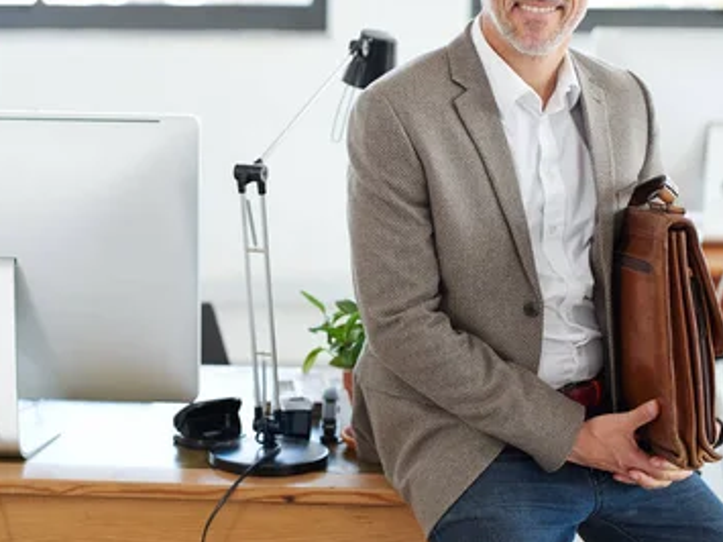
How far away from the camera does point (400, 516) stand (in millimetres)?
1863

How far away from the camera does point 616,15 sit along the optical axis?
487cm

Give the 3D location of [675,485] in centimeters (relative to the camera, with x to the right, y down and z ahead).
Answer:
(42, 29, 190)

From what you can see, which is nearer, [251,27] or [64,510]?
[64,510]

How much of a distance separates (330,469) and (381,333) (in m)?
0.22

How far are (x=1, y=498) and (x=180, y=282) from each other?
0.37m

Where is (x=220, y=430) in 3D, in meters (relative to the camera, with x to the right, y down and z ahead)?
(-0.20, 0.23, 2.03)

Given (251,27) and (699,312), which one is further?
(251,27)

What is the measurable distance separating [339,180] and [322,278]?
35cm

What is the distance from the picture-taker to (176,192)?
73.5 inches

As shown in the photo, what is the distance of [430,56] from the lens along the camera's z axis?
6.33 ft

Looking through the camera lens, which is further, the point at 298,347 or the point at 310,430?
the point at 298,347

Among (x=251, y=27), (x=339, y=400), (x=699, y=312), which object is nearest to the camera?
(x=699, y=312)

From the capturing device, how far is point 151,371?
1912 mm

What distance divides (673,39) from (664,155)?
0.83 ft

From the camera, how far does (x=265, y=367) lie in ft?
6.95

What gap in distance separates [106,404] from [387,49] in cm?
72

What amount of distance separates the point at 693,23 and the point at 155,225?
346 cm

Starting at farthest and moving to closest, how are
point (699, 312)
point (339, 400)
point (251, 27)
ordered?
point (251, 27), point (339, 400), point (699, 312)

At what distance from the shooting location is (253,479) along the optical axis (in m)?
1.87

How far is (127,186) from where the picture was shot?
186 cm

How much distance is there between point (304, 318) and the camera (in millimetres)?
4946

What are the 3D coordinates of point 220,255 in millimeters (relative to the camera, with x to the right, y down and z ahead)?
(-494, -54, 4952)
